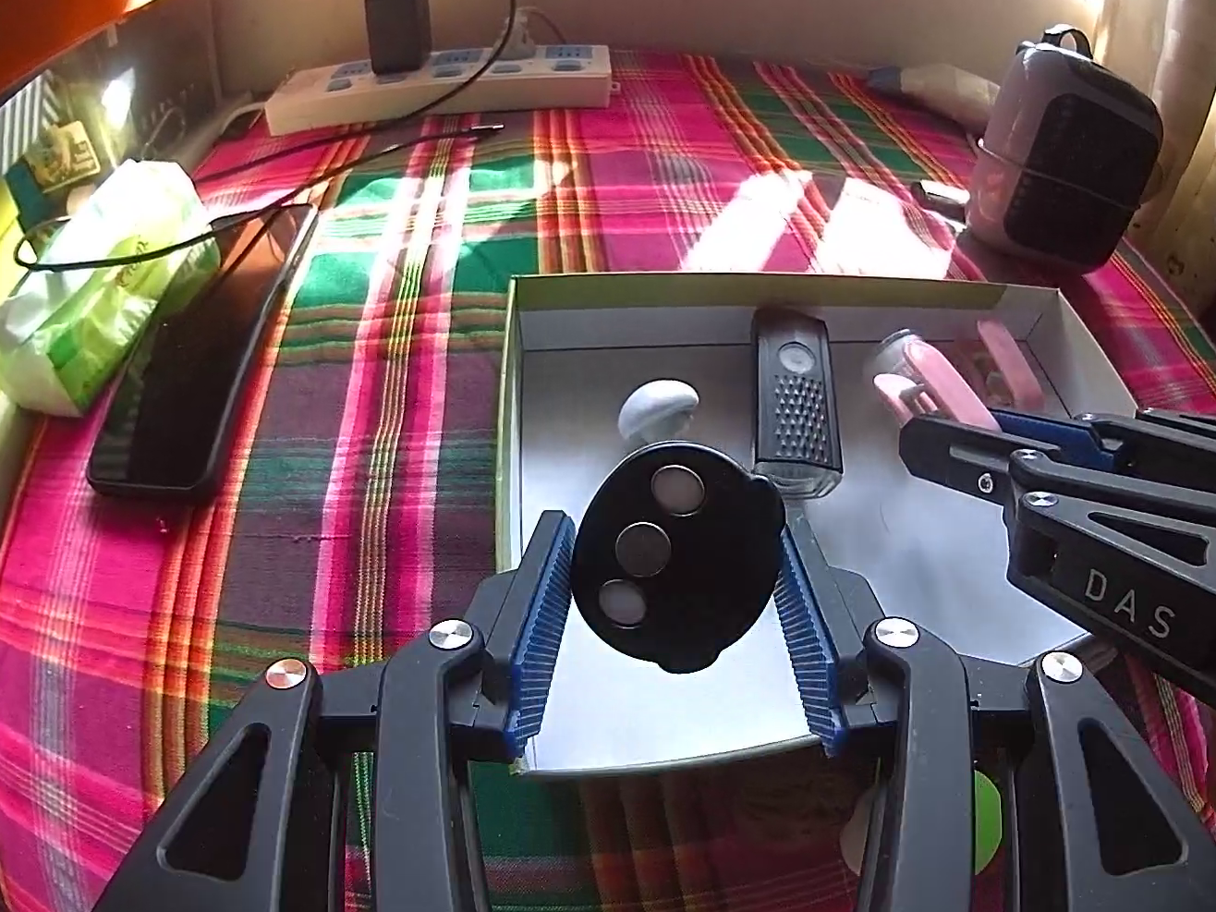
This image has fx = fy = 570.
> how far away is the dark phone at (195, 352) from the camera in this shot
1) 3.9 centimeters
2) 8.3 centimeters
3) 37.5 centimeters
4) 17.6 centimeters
4
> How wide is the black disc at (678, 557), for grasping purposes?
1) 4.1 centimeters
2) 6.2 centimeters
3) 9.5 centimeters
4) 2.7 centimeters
1
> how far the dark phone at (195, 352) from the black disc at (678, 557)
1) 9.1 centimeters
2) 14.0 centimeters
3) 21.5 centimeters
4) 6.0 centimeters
3
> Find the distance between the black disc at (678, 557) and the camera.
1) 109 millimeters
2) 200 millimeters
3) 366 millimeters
1
